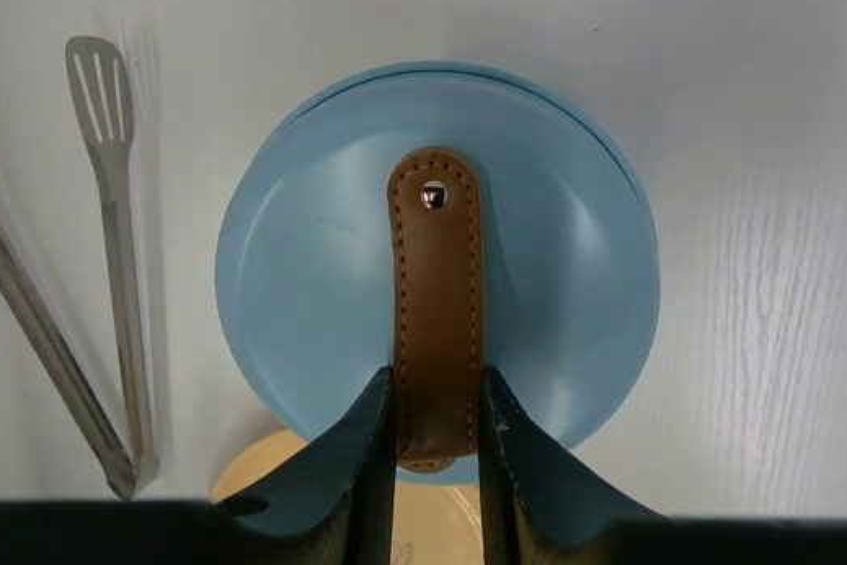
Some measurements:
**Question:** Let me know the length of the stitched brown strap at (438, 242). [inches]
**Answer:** approx. 2.9 inches

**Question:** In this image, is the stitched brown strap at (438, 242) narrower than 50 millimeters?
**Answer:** yes

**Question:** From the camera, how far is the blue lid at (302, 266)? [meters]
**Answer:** approx. 0.147 meters

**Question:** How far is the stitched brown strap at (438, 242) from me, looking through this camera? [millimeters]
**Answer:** approx. 135 millimeters

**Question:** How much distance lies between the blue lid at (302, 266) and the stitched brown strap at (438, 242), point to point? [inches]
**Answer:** approx. 1.3 inches

